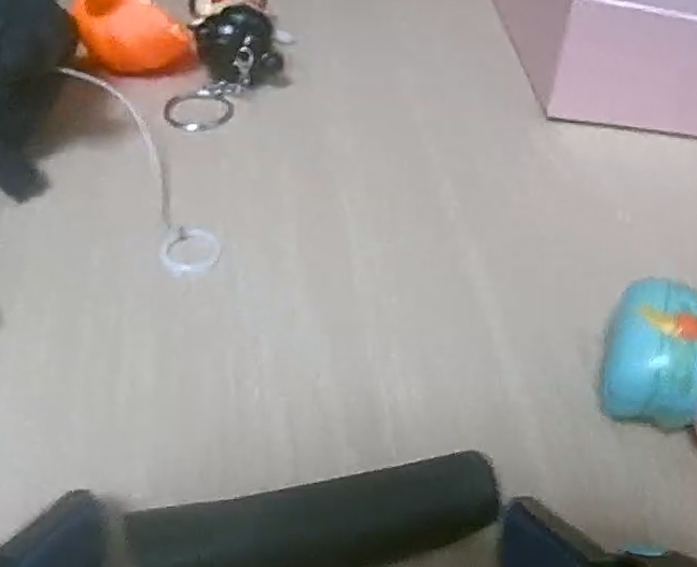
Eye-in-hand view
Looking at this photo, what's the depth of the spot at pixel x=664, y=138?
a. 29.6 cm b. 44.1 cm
a. 29.6 cm
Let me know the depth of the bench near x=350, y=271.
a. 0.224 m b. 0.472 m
a. 0.224 m
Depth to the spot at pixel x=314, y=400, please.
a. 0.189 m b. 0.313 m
a. 0.189 m
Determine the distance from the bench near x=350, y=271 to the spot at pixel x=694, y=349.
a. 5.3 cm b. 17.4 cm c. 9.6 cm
c. 9.6 cm
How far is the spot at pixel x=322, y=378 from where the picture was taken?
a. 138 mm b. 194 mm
b. 194 mm
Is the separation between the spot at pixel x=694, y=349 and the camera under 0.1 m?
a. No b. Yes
a. No
